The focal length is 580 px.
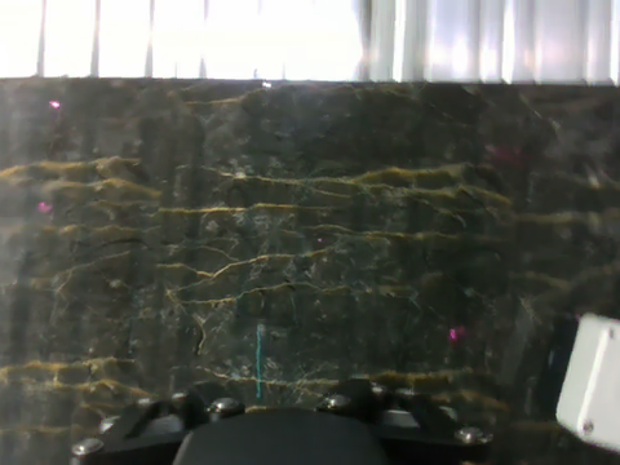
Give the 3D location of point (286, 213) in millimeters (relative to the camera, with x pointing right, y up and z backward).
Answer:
(-18, 14, -433)

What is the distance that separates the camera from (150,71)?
442mm

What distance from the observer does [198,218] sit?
1.417 ft

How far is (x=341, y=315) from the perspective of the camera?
428 millimetres

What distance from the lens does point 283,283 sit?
42.9cm

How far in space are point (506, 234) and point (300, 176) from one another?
157mm

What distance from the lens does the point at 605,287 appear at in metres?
0.430

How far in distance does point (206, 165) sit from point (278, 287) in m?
0.106

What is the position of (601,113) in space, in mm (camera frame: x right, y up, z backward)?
(215, 88, -441)

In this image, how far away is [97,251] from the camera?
43.0 cm

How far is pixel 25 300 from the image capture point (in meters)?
0.427

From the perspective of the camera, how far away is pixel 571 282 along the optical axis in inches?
16.94

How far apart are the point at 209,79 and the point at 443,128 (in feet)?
0.591

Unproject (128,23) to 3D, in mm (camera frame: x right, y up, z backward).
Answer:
(-140, 161, -446)

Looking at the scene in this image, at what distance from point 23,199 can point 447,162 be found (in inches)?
12.51

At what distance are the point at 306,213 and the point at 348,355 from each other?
0.108 metres

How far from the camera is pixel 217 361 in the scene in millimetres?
424

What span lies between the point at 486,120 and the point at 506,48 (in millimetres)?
59
